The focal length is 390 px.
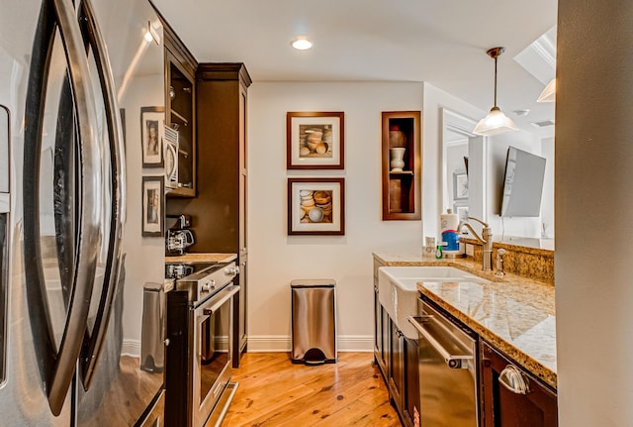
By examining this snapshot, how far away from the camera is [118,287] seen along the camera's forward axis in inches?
35.2

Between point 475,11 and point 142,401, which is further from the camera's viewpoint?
point 475,11

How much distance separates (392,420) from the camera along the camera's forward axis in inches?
93.6

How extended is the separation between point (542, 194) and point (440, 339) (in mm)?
5660

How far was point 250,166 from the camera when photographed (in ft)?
12.0

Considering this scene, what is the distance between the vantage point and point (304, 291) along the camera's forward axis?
10.8 ft

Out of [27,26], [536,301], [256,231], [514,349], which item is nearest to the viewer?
[27,26]

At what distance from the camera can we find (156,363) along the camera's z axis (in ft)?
3.91

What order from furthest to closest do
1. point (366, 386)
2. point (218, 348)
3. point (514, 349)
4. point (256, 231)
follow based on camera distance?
1. point (256, 231)
2. point (366, 386)
3. point (218, 348)
4. point (514, 349)

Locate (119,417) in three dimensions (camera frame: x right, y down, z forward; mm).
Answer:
(-459, 474, 905)

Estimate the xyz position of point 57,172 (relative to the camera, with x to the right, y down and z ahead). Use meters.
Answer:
(-0.44, -0.07, 0.66)

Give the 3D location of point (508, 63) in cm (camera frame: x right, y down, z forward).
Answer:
(161, -125, 327)

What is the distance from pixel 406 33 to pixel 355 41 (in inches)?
14.4

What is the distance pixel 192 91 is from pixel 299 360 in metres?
2.40

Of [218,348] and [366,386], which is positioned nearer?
[218,348]

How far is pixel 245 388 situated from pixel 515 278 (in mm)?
1991

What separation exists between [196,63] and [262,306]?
219cm

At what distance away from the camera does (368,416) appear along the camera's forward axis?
7.96ft

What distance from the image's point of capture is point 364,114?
3697 millimetres

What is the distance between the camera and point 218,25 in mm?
2568

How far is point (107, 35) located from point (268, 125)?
9.39ft

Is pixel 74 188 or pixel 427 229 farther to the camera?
pixel 427 229

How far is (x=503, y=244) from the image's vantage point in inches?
89.0
